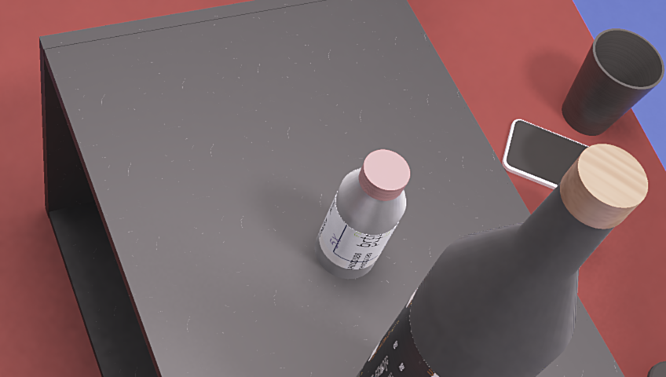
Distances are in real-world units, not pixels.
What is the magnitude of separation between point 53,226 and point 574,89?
0.606 m

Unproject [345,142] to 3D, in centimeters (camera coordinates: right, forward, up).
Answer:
(1.0, 73.8, 3.5)

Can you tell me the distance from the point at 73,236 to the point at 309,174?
30.8 cm

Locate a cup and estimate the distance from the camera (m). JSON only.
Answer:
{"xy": [603, 92], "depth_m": 1.075}

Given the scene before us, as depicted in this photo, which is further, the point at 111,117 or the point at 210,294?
the point at 111,117

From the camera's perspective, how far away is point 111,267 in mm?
904

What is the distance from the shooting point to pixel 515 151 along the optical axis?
1100 millimetres

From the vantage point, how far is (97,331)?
0.868 metres

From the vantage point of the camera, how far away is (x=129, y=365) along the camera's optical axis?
0.858 m

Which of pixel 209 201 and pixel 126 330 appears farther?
pixel 126 330

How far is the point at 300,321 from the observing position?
65.0cm

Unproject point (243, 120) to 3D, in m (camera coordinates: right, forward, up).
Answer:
(-0.068, 0.727, 0.052)

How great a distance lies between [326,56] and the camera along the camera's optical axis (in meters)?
0.780

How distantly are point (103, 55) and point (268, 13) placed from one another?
0.467 ft

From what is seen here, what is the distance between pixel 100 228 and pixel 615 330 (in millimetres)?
542

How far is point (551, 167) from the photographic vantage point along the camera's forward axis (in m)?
1.100

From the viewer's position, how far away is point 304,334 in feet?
2.117

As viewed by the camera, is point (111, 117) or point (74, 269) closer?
point (111, 117)
